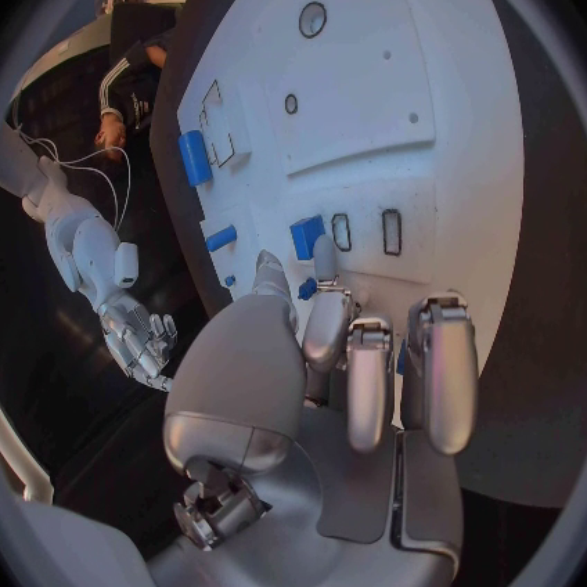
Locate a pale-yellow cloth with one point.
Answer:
Not in this picture
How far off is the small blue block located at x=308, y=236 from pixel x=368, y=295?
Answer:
6.4 cm
